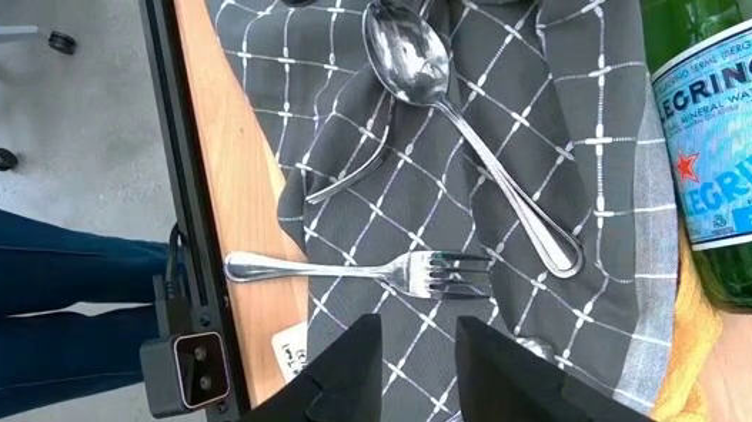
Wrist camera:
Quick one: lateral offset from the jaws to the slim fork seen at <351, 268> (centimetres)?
2.6 cm left

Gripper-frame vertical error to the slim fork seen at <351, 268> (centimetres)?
5.0 cm down

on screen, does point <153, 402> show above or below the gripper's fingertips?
below

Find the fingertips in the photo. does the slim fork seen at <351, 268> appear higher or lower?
higher

